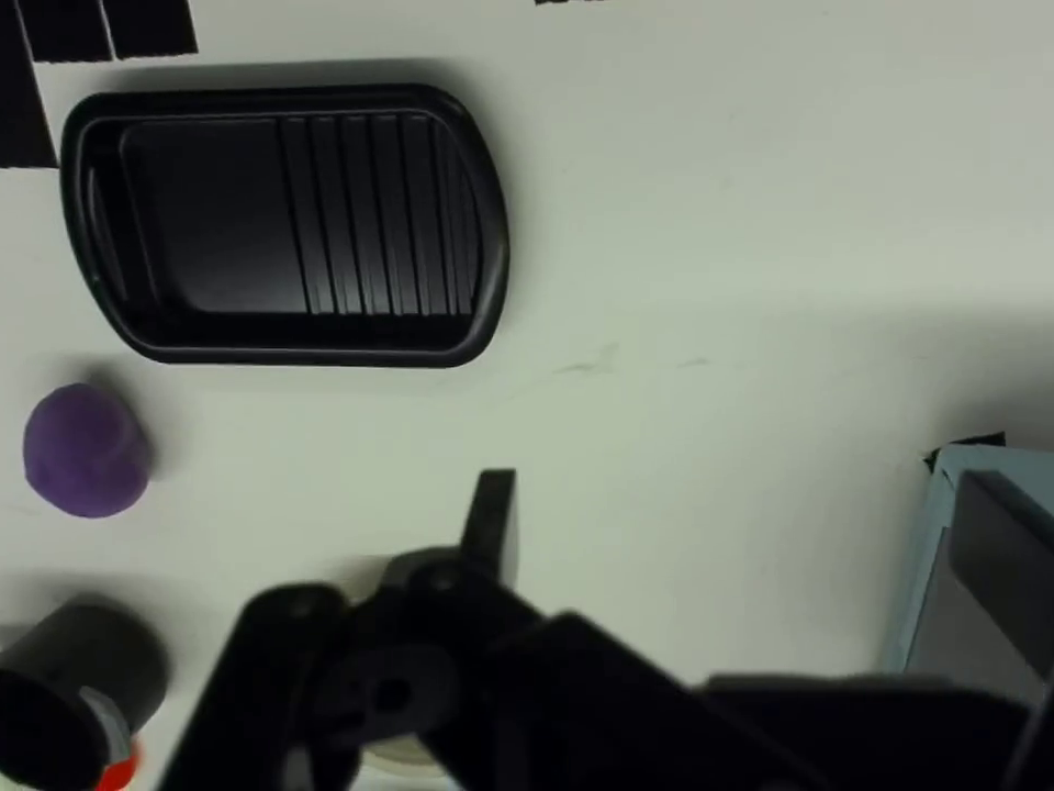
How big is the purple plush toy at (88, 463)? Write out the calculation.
True size ~ 8.6 cm
Edges: (88, 382), (88, 517)
Size in the image = 517 - 382 = 135 px
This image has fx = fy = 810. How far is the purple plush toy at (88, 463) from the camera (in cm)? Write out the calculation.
Distance = focal length * true size / size in the image = 810 * 8.6 / 135 = 51.6 cm
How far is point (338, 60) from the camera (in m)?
0.43
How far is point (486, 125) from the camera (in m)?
0.43
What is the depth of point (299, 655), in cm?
9.8
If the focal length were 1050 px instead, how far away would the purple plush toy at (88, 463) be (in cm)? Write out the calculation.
Distance = focal length * true size / size in the image = 1050 * 8.6 / 135 = 66.9 cm
